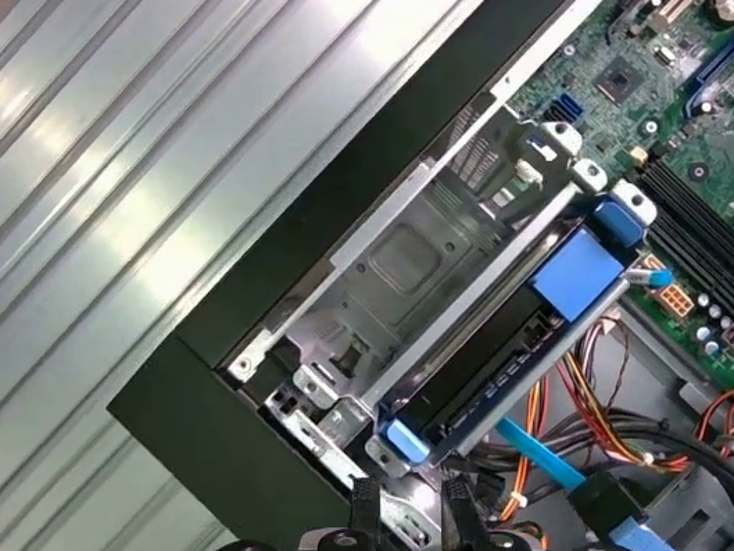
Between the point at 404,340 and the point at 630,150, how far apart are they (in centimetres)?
18.0

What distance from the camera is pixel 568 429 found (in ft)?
0.943

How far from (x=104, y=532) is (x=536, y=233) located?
35.0 centimetres

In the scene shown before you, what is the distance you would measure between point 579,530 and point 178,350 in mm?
291

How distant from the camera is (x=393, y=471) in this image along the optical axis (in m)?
0.193

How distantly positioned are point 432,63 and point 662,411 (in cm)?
27.6

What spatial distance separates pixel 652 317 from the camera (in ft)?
1.083

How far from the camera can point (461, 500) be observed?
0.134 m

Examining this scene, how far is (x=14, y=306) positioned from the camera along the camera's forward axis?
0.373 metres

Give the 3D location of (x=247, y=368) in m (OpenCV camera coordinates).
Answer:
(-0.040, 0.032, 0.186)

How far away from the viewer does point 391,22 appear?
35.7 cm

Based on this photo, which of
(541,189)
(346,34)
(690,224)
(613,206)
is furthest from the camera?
(346,34)

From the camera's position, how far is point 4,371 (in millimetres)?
374

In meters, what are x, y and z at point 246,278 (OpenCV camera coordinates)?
(-0.039, 0.001, 0.180)

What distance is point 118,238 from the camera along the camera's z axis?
36.9 centimetres

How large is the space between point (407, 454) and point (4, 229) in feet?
1.089

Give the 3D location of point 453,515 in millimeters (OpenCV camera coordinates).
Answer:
(20, 57, 127)

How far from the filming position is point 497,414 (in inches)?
7.94

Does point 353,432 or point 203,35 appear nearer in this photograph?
point 353,432

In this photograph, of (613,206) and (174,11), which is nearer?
(613,206)

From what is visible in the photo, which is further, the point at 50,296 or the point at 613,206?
the point at 50,296

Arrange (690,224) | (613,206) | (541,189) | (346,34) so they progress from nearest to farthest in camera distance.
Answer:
(613,206) → (541,189) → (690,224) → (346,34)

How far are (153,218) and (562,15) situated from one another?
0.282m
